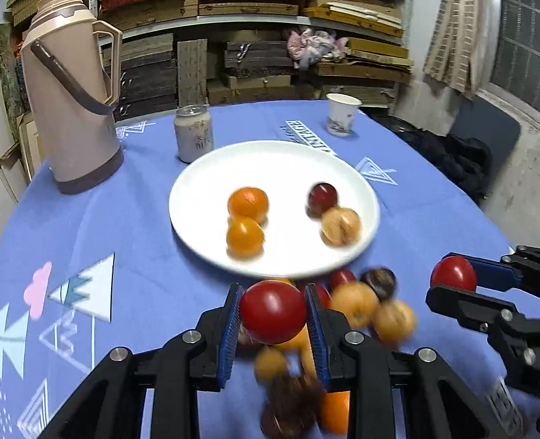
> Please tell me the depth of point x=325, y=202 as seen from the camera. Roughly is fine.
Roughly 0.28m.
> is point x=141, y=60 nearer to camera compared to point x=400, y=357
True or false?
false
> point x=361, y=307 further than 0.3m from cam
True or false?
false
